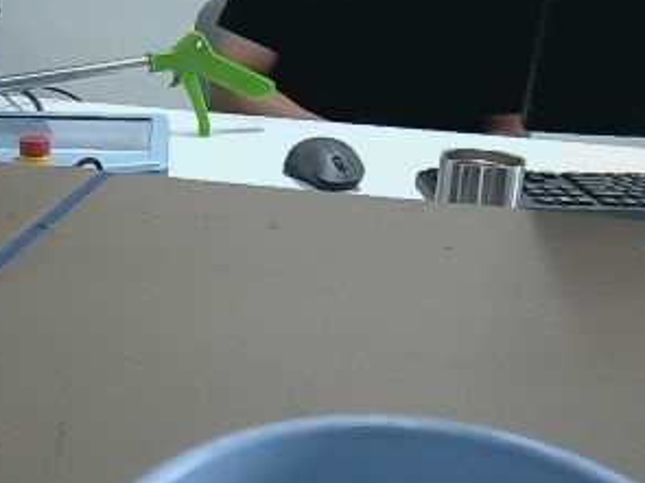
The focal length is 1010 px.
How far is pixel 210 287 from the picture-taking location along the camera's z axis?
1.602 feet

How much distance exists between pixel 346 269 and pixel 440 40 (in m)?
0.973

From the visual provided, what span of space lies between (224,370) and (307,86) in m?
1.103

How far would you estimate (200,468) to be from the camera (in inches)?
5.09

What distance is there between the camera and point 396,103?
146.7 centimetres

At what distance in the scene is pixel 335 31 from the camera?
1443 millimetres

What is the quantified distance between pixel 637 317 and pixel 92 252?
27.4 cm

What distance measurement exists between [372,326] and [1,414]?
172mm

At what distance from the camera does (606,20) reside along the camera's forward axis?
2.267 feet

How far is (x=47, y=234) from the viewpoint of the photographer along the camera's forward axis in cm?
54.6

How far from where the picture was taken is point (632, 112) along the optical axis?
72.0 cm

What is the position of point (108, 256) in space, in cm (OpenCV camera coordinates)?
(-11.1, 0.8, 51.8)

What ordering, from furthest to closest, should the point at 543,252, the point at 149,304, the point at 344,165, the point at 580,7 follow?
the point at 344,165
the point at 580,7
the point at 543,252
the point at 149,304

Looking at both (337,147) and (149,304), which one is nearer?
(149,304)

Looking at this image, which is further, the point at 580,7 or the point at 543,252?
the point at 580,7

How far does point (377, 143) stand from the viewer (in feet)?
4.090

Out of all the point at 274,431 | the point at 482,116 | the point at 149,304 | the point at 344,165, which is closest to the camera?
the point at 274,431

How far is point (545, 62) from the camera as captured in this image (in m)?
0.696

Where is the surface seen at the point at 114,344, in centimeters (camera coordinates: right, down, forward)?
(-8.7, 4.3, 41.9)

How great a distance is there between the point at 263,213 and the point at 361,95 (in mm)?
882

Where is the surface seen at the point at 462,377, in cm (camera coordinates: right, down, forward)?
(5.7, 5.6, 41.3)

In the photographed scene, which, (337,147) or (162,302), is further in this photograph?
(337,147)

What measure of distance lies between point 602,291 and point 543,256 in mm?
53
